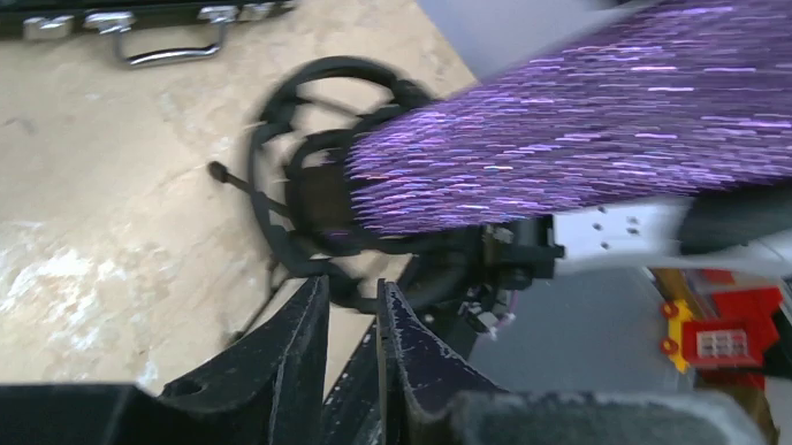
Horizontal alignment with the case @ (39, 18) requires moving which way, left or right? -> Left.
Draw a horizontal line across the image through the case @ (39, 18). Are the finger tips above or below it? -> Below.
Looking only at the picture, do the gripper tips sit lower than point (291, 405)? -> No.
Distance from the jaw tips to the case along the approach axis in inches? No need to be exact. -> 10 in.
